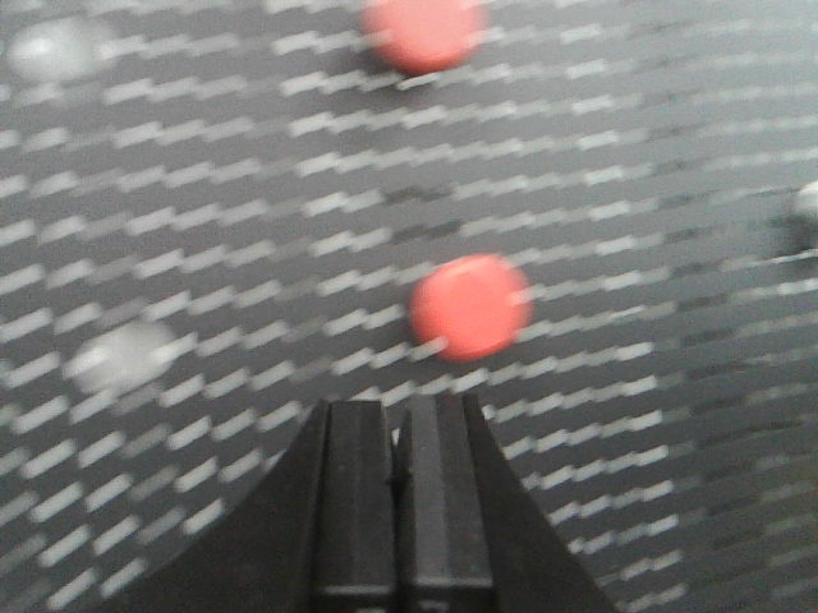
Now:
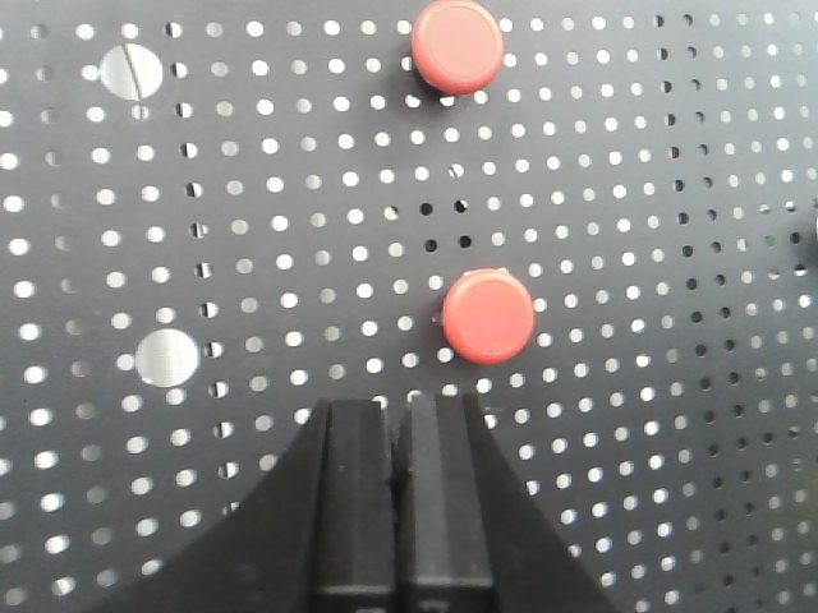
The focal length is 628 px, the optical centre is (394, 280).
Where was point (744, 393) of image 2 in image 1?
[744, 382]
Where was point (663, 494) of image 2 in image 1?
[659, 486]
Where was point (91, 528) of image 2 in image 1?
[68, 526]
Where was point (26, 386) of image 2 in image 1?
out of view
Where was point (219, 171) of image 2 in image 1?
[192, 157]
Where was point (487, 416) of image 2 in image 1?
hidden
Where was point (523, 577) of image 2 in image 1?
on the gripper
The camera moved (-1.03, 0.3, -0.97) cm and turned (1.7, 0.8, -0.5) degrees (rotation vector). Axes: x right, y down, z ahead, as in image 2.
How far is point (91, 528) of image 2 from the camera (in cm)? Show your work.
Same point in image 1: (68, 526)
Lens distortion: small
Without the rotation = (68, 526) rotated by (-1.7, -0.8, 0.5) degrees = (50, 547)
Parallax in x = 50 - 91 = -41 px
Pixels from centre = 50 - 394 = -344 px
Depth = (focal length * move right - pixels from centre * move ahead) / parallax = (628 * (-1.03) - (-344) * (-0.97)) / (-41) = (-646.84 - 333.68) / (-41) = -980.52 / (-41) = 23.9 cm
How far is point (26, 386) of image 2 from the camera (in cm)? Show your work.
Same point in image 1: out of view, so can't triangulate
Depth by eye ~ 23.1 cm
